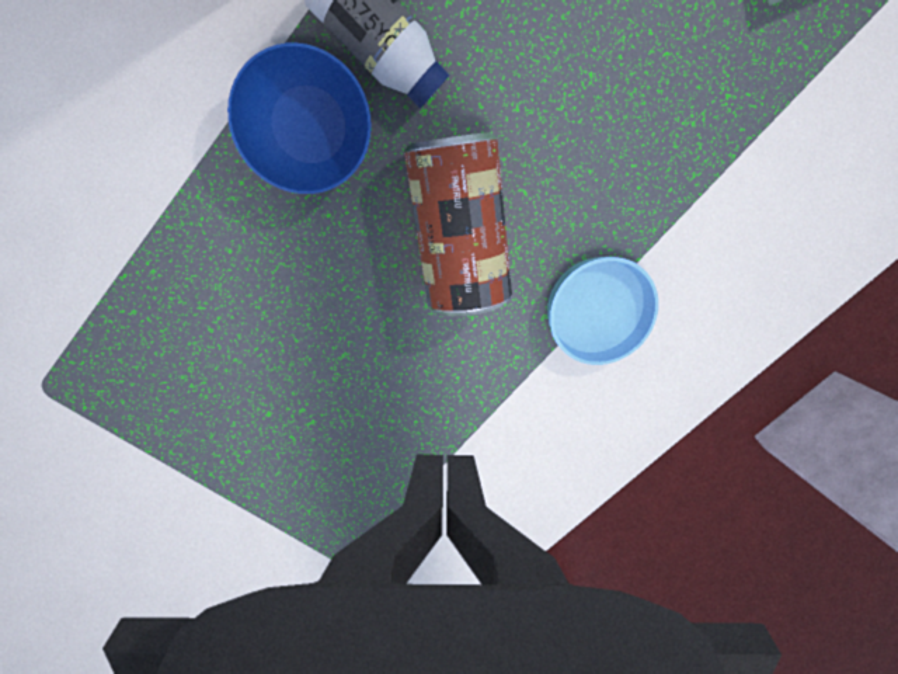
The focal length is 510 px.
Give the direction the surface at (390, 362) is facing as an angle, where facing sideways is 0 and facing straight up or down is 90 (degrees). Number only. 90
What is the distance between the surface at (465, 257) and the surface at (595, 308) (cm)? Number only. 15
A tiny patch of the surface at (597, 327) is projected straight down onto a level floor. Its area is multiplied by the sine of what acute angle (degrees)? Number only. 90
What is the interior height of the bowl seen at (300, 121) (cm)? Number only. 4
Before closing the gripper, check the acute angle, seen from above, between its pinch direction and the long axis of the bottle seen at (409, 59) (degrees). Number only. 43
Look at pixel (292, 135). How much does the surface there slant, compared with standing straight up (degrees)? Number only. 90
